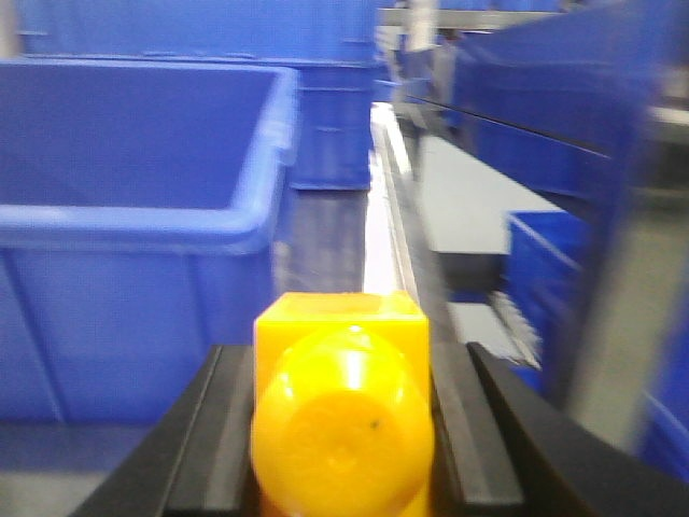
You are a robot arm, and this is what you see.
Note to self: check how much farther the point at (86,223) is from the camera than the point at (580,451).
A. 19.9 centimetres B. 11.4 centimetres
A
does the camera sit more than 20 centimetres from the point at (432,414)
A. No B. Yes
A
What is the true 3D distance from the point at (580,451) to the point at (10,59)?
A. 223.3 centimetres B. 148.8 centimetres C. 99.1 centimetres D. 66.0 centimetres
D
